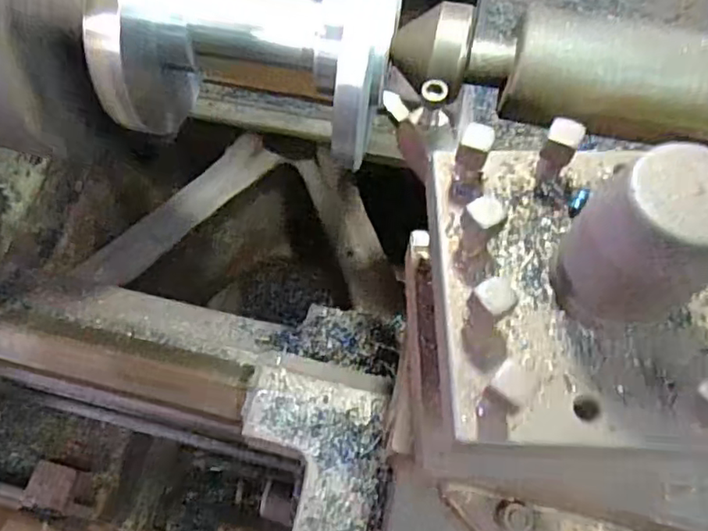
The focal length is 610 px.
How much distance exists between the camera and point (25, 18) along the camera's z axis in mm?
339

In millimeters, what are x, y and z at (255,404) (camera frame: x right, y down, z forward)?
(-79, 110, 478)

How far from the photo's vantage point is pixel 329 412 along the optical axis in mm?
477

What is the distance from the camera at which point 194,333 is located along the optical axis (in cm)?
55.9

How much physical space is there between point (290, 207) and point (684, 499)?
0.649 m

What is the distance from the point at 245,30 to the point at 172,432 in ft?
1.901

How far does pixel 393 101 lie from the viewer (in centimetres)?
39.1

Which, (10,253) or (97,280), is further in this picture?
(97,280)

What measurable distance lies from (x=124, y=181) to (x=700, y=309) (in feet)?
2.293

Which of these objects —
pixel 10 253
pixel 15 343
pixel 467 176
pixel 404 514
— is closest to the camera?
pixel 467 176

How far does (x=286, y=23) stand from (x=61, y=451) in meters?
0.783

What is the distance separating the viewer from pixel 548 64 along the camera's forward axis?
14.56 inches

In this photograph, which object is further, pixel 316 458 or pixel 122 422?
pixel 122 422

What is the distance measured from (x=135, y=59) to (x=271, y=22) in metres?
0.090

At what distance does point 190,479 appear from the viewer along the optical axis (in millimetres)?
1243

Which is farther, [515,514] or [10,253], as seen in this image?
[10,253]

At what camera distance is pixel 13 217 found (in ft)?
1.898

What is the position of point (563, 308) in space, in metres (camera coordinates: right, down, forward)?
(0.086, 0.018, 0.269)

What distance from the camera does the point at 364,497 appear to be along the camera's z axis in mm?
451

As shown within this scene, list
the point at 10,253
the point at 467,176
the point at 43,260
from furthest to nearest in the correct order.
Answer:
the point at 43,260
the point at 10,253
the point at 467,176

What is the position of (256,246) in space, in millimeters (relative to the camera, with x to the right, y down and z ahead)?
(-147, -28, 892)

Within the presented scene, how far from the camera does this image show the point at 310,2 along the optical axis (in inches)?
15.08

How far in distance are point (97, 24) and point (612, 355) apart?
1.035ft
